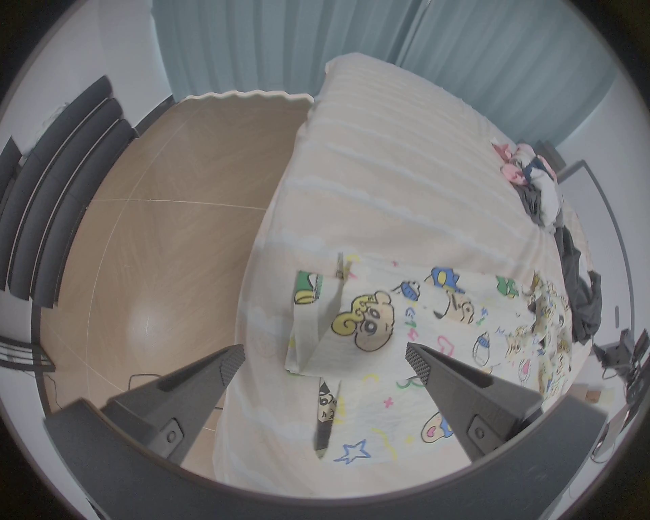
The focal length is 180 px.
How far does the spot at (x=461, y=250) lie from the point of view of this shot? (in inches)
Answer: 7.5 in.
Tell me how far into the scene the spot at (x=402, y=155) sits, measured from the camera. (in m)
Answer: 0.236 m.
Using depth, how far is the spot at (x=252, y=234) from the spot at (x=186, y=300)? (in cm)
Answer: 32.5 cm.
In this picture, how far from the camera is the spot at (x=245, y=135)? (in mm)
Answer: 777 mm.
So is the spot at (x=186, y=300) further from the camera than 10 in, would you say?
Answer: Yes.
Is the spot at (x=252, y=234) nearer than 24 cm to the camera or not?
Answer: No.
